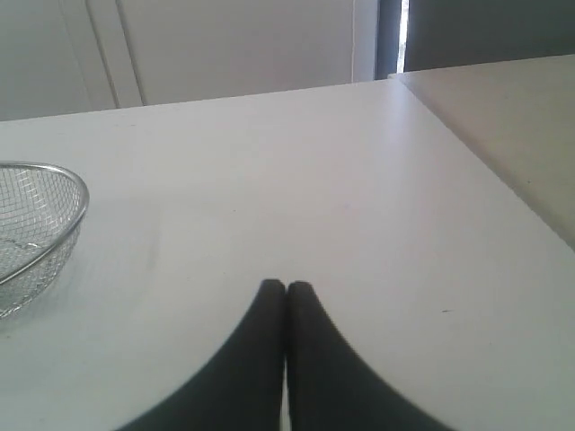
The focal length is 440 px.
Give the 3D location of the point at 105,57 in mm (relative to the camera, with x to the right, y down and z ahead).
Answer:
(-382, -298, 944)

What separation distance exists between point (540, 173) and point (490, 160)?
49 millimetres

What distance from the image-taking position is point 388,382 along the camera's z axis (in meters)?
0.260

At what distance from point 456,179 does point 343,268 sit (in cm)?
16.4

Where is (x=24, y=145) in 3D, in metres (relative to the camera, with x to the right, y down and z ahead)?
(-0.355, -0.073, 0.607)

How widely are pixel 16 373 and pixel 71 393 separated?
0.048 m

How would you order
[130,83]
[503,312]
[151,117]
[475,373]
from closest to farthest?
[475,373] < [503,312] < [151,117] < [130,83]

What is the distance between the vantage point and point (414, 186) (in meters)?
0.424

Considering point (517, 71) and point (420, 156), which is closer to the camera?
point (420, 156)

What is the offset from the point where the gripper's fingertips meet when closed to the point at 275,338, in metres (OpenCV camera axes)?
(-0.002, -0.004, -0.033)

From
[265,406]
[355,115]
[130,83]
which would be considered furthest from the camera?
[130,83]

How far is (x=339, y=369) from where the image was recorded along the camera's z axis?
0.074 meters

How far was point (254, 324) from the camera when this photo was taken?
0.091 meters

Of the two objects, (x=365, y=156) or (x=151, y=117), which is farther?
(x=151, y=117)

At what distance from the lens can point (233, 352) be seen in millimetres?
82

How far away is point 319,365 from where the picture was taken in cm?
7.5

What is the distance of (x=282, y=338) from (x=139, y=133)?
1.819 feet

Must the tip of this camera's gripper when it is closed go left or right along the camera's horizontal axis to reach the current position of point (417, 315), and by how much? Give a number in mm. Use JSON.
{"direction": "right", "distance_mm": 88}

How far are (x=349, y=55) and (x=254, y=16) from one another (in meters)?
0.221

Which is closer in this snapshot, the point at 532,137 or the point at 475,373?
the point at 475,373

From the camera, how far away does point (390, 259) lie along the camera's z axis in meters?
0.343

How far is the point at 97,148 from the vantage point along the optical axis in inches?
22.45

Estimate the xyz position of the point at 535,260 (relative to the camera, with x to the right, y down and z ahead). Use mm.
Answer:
(182, 45, 327)

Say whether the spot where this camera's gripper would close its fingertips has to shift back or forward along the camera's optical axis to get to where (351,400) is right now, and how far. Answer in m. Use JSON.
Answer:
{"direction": "back", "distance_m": 0.056}

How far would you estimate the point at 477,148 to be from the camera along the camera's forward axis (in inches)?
19.60

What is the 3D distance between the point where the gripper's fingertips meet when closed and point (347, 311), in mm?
196

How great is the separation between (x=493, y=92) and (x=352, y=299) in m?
0.451
